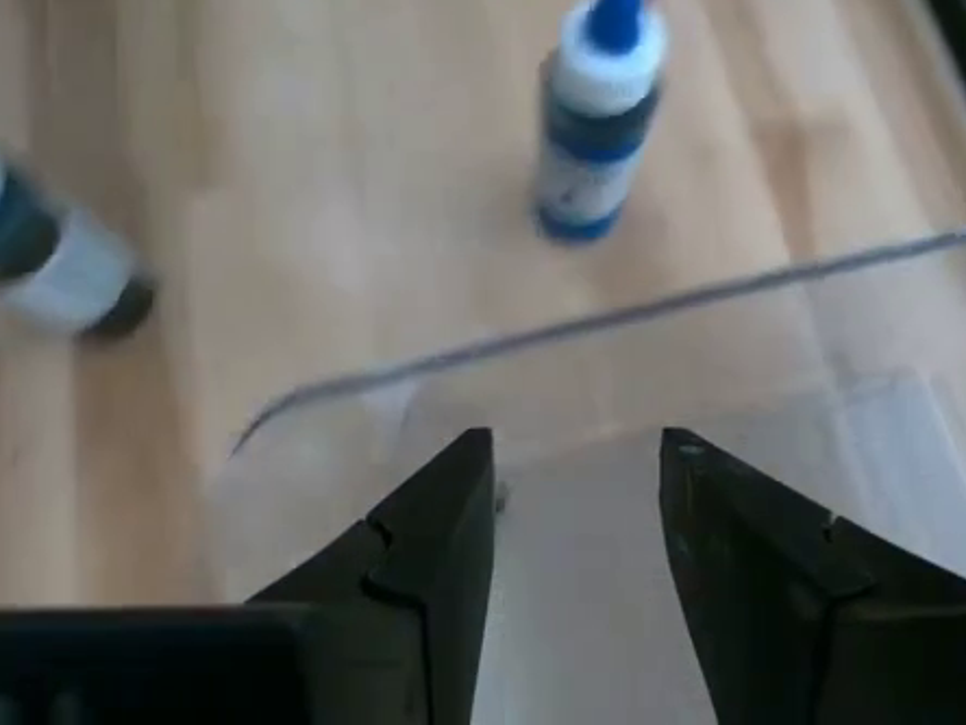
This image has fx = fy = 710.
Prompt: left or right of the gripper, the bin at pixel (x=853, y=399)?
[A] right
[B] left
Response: A

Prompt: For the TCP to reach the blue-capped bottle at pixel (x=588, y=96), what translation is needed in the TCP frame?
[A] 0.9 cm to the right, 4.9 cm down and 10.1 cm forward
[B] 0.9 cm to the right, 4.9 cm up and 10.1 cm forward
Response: B

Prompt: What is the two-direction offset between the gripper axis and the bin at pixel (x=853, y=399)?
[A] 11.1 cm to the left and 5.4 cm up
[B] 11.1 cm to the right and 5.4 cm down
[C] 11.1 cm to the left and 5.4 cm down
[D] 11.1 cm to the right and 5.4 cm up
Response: B

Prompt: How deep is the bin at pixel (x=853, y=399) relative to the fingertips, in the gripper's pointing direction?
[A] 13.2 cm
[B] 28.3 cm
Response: A

